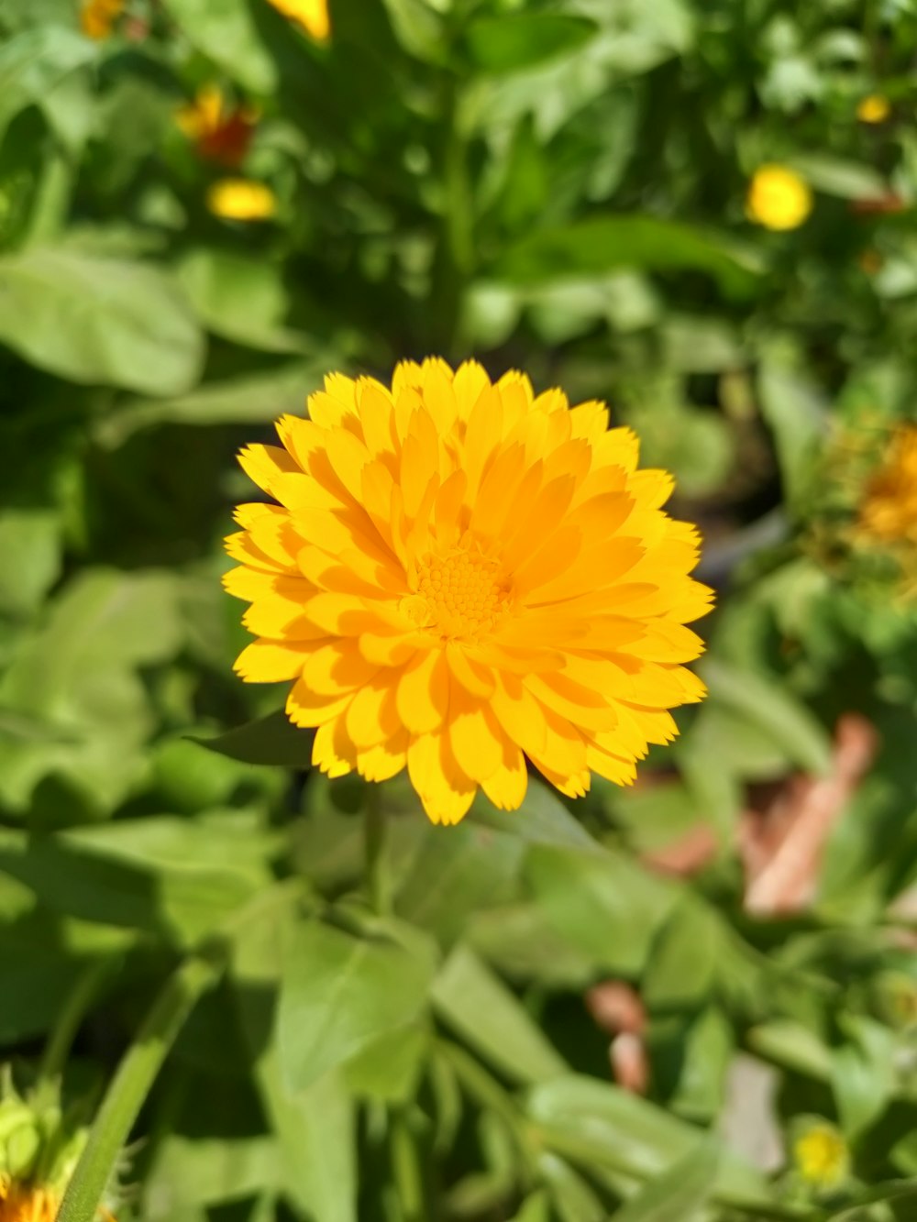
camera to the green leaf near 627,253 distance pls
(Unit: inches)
about 13.9 inches
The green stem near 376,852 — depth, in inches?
about 10.4 inches
